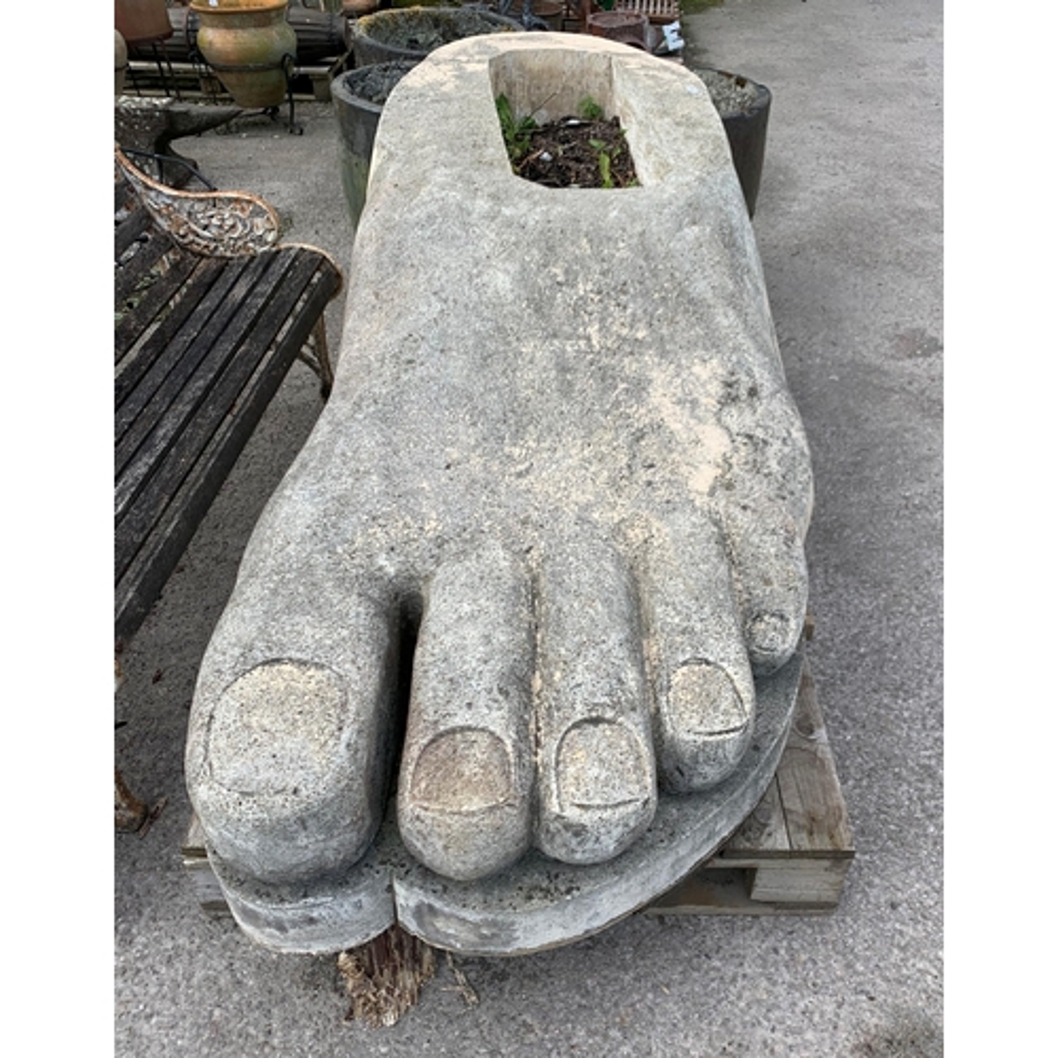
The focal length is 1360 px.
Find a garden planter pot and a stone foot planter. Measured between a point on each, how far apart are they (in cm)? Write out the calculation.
Garden planter pot: pixel (420, 32), depth: about 426.5 cm
Stone foot planter: pixel (517, 536), depth: about 179.5 cm
Gap in the image plane: about 159.7 cm
Depth gap = 426.5 - 179.5 = 247.0 cm
Distance = sqrt(gap in the image plane^2 + depth gap^2) = sqrt(159.7^2 + 247.0^2) = 294.1 cm
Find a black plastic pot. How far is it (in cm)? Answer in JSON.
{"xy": [360, 123], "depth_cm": 337.9}
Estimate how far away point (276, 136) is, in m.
4.732
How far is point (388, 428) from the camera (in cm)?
189.5
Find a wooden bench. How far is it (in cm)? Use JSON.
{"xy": [191, 369], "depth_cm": 240.9}
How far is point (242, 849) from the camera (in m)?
1.596
